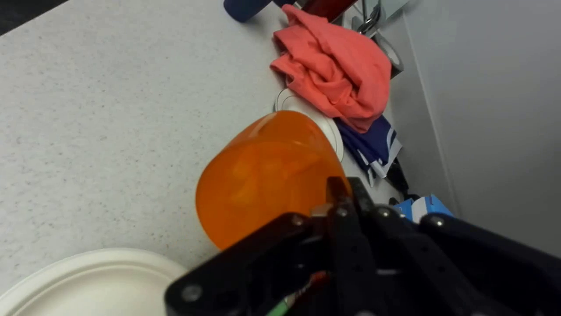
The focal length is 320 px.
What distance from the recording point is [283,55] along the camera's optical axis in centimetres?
57.8

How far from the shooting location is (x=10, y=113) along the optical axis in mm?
260

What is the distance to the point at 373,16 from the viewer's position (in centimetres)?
113.6

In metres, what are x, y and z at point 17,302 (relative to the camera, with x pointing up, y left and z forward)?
(-0.087, 0.160, 0.195)

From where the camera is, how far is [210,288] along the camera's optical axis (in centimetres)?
8.8

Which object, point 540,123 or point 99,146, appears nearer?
point 99,146

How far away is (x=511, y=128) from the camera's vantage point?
694 millimetres

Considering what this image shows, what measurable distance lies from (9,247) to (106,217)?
0.211 feet

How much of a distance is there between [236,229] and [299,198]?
45mm

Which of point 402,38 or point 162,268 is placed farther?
point 402,38

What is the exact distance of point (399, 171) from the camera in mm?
689

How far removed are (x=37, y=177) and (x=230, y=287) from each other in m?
0.241

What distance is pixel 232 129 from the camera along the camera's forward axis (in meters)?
0.428

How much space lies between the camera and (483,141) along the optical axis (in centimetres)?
72.8

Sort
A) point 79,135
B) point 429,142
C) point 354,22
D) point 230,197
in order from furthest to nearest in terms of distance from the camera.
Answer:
1. point 354,22
2. point 429,142
3. point 79,135
4. point 230,197

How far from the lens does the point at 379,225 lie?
0.118 meters

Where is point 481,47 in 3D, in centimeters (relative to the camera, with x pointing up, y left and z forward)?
(30.3, -54.1, 87.4)

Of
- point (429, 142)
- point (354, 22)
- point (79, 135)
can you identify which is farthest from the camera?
point (354, 22)

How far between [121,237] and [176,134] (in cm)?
13.0

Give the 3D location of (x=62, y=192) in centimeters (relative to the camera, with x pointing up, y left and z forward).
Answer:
(-2.7, 17.6, 25.7)

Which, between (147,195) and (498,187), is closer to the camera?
(147,195)

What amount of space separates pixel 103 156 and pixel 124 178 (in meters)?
0.027
